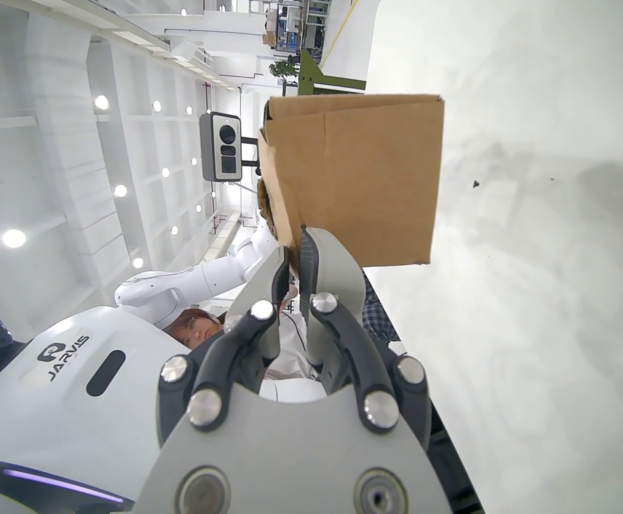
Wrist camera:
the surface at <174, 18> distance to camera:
151.9in
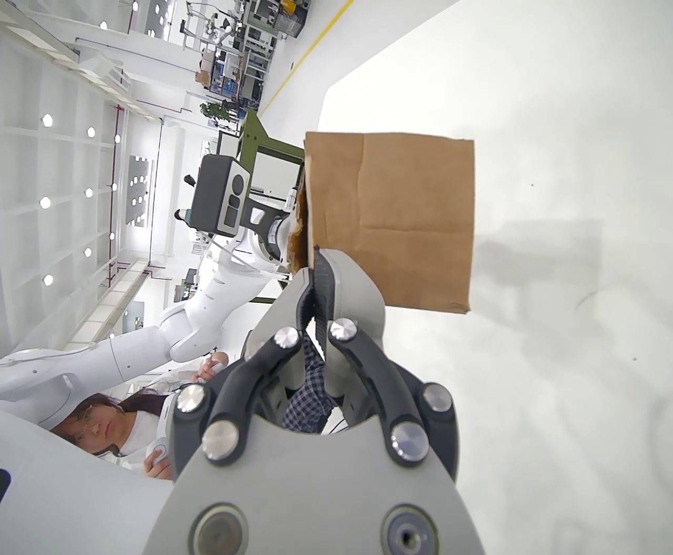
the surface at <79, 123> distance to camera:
171.9in
